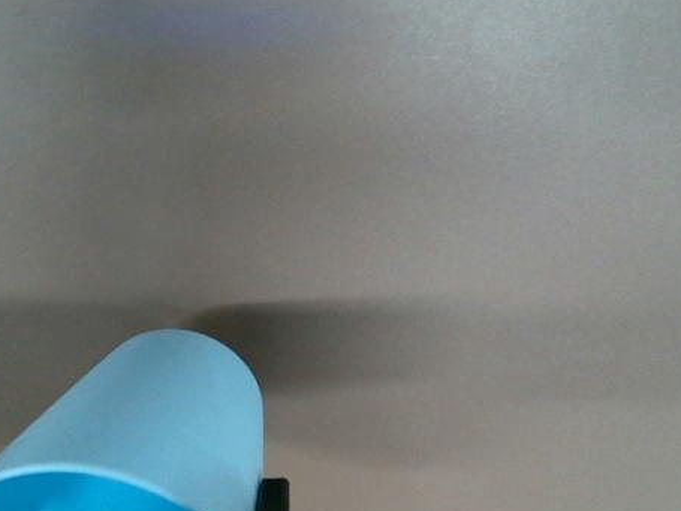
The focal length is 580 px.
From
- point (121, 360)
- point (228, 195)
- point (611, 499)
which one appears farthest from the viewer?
point (611, 499)

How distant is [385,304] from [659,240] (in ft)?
0.314

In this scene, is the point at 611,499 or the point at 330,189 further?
the point at 611,499

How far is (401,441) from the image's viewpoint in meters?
0.235

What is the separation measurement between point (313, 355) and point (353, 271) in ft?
0.123

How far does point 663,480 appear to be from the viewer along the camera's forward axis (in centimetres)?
24.7

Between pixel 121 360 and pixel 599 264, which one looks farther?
pixel 599 264

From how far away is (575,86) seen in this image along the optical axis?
18.7 cm

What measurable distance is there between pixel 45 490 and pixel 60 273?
75mm

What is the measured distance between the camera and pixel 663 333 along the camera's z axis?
22.1 centimetres

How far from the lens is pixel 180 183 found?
19.2 cm

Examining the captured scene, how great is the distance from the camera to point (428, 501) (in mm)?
248

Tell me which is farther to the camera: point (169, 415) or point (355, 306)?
point (355, 306)

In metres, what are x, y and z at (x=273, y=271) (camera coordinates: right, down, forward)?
(-0.024, 0.006, 0.205)

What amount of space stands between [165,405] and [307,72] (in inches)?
4.23

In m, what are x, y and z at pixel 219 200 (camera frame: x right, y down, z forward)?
(-0.041, -0.019, 0.195)

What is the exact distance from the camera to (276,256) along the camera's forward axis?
203 millimetres

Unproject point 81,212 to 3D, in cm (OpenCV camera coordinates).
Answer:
(-8.9, -1.5, 19.4)

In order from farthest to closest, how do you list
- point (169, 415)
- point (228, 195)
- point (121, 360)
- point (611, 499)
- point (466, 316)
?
point (611, 499)
point (466, 316)
point (228, 195)
point (121, 360)
point (169, 415)

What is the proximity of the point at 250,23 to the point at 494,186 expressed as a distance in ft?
0.305

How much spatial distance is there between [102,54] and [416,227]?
115 millimetres

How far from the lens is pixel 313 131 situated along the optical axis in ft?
0.617

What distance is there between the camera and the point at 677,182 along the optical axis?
0.654 feet
